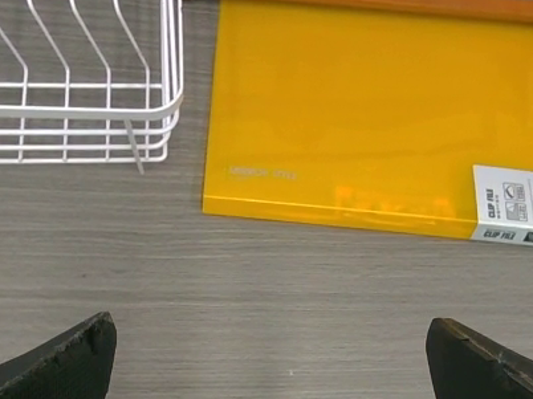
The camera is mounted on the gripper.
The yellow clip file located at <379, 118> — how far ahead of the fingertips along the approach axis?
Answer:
295 millimetres
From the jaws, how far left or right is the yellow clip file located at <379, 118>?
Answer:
right: 84 millimetres
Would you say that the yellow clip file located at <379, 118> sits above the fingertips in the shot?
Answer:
yes
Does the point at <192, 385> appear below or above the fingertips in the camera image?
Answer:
below
